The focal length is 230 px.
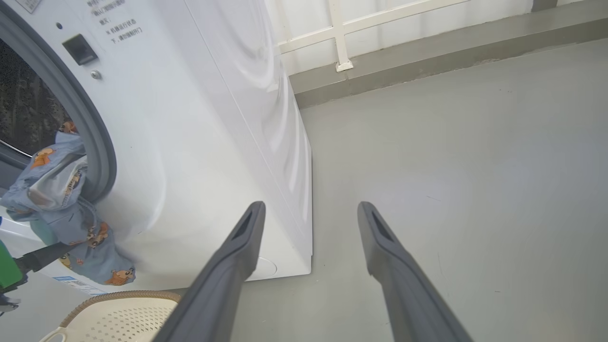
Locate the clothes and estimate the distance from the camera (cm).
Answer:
(62,200), 29.2 cm

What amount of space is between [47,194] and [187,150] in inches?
8.55

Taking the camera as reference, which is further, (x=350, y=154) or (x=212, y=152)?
(x=350, y=154)

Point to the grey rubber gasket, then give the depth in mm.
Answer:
(94, 142), 269 mm

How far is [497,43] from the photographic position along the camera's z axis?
31.75 inches

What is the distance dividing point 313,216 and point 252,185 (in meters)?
0.324

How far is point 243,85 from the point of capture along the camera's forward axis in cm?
30.4

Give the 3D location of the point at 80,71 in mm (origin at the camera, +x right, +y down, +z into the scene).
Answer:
(-218, -95, 216)

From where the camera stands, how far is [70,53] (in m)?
0.202

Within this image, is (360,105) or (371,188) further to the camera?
(360,105)

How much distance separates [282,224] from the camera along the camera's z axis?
35.0 cm

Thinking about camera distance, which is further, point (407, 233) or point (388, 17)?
point (388, 17)

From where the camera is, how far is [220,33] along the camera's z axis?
0.858ft

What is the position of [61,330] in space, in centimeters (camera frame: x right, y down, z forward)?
(-43.7, 29.1, 38.5)

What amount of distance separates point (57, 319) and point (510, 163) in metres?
1.196

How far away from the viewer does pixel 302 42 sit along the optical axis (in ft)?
2.983

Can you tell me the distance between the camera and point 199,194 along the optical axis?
0.981 feet

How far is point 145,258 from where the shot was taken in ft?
1.355

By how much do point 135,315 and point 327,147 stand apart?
0.629 metres
